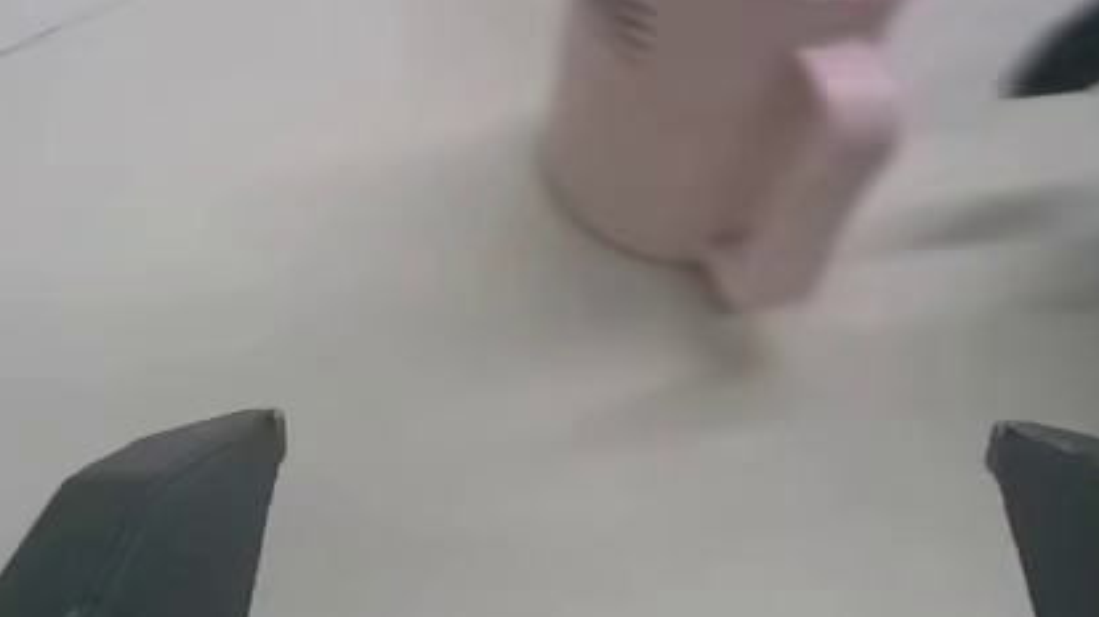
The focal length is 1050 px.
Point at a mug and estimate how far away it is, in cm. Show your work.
Pixel: (719, 35)
Edges: (568, 16), (886, 69)
Apparent size = √((886 − 568)² + (69 − 16)²) = 322 px
True size ≈ 7.3 cm
Depth = focal length × true size ÷ apparent size = 1050 × 7.3 ÷ 322 = 23.8 cm
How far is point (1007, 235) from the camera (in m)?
0.29
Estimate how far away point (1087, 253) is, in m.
0.29
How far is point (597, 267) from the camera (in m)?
0.27
